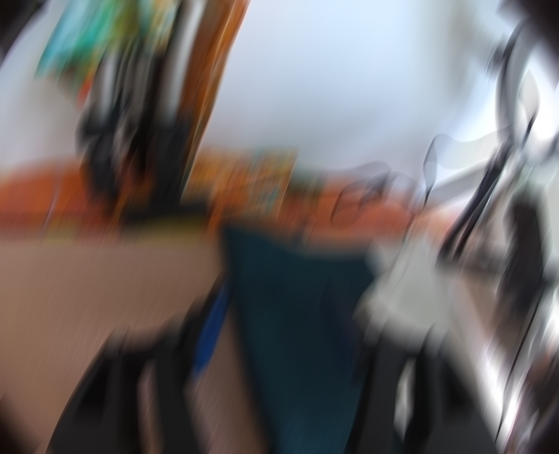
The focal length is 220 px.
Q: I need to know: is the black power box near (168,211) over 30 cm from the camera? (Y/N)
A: N.
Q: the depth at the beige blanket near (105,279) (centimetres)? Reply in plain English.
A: The distance between the lens and the beige blanket near (105,279) is 10.0 cm.
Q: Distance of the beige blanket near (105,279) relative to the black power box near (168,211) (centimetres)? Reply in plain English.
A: The real-world distance between the black power box near (168,211) and the beige blanket near (105,279) is approximately 6.6 cm.
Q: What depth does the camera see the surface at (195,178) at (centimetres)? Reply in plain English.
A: In this image, the depth of the surface at (195,178) is roughly 17.2 cm.
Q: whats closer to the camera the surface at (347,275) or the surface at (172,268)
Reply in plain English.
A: Of the surface at (172,268) and the surface at (347,275), the one nearer the lens is the surface at (172,268).
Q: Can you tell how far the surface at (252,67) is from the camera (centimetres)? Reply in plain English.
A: The surface at (252,67) sits 13.8 cm from the camera.
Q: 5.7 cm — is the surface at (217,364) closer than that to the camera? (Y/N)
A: N.
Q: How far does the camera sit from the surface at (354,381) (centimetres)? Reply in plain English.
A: From the look of it, the surface at (354,381) is 10.5 cm from the camera.
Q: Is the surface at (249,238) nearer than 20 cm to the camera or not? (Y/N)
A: Y.
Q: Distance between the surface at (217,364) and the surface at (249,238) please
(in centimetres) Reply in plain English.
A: The straight-line distance between the surface at (217,364) and the surface at (249,238) is 8.1 cm.
